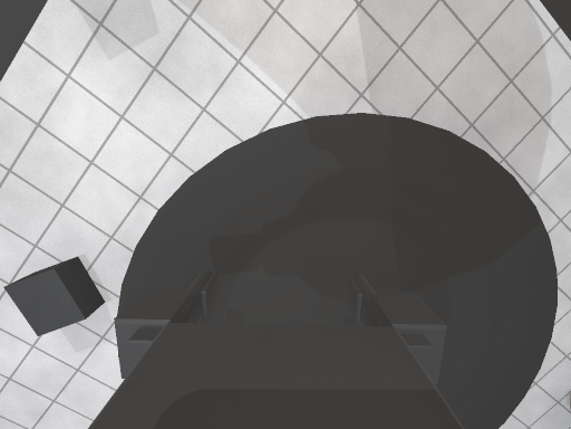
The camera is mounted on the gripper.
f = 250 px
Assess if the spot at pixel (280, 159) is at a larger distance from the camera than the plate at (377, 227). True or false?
False.
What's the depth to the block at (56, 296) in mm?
134 mm.
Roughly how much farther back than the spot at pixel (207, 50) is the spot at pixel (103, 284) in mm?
24 mm.
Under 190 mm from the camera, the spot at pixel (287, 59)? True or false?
True.
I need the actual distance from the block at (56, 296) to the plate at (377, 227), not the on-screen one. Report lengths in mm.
182 mm.
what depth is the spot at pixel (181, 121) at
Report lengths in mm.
134 mm.
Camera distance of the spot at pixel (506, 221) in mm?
142 mm.
